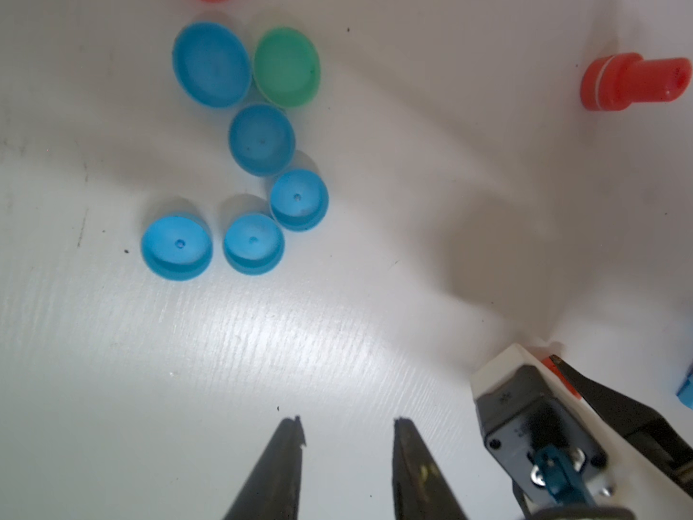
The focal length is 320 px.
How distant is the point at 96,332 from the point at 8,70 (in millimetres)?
92

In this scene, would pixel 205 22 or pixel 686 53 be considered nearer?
pixel 205 22

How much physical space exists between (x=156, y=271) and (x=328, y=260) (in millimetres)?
74

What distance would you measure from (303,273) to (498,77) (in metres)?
0.13

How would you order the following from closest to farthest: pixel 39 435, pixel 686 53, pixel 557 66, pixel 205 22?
pixel 205 22 < pixel 39 435 < pixel 557 66 < pixel 686 53

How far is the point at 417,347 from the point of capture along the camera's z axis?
198 millimetres

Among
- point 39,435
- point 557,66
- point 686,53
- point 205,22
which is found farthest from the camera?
point 686,53

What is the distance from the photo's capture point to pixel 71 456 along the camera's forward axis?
0.489 ft

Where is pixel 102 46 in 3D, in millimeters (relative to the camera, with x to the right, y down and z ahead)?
(-82, -68, 107)

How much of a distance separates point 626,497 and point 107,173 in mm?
250

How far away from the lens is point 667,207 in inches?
9.25

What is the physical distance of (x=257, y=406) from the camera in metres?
0.17

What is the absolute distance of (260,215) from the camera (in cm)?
13.6

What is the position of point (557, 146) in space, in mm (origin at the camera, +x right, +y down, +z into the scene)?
(122, -62, 184)

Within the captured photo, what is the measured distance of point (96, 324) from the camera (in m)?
0.13

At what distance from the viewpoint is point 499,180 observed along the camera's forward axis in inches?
6.99

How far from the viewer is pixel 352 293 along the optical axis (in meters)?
0.17

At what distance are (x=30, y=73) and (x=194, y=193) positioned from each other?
0.06m

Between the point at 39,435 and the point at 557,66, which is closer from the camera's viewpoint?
the point at 39,435

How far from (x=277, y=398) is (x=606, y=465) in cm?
15.7

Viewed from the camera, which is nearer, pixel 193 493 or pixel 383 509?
pixel 193 493

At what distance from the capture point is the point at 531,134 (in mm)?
175

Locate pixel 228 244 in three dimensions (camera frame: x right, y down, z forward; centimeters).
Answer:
(-5.1, -0.6, 13.9)
